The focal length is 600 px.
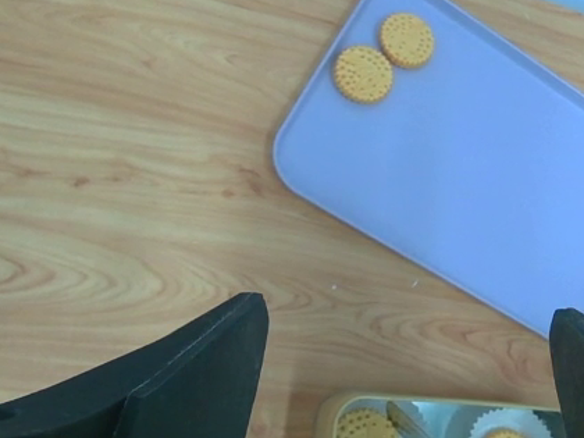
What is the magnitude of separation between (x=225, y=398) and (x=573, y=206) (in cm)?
45.6

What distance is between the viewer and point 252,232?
17.63 inches

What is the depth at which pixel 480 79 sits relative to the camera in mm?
509

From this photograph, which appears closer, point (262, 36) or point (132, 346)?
point (132, 346)

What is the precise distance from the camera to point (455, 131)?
0.492 metres

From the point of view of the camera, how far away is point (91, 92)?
0.453 m

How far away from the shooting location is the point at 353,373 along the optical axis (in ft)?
1.426

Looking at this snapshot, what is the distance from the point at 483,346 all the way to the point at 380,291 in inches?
3.74

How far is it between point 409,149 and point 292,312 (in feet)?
0.527

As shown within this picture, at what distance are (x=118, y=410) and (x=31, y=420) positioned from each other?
1.0 cm

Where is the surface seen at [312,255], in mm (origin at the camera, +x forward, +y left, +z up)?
(451, -16, -27)

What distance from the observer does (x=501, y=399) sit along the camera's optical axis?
0.447 metres

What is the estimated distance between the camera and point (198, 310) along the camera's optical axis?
0.429 meters

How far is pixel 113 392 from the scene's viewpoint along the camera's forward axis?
90 mm

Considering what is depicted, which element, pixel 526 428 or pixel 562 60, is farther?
pixel 562 60

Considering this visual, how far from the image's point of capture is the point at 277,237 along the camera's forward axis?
450 millimetres

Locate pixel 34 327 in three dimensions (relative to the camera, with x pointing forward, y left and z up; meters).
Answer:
(0.412, 0.159, -0.069)

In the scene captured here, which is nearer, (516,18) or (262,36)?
(262,36)

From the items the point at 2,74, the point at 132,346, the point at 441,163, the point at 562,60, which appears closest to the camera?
the point at 132,346

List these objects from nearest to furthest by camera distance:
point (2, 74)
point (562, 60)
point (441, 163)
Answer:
point (2, 74)
point (441, 163)
point (562, 60)

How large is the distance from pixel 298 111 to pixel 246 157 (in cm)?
5.4

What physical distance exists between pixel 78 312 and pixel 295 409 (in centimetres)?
15.6

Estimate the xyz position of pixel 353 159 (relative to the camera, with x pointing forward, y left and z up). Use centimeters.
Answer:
(47.1, -4.9, 4.7)
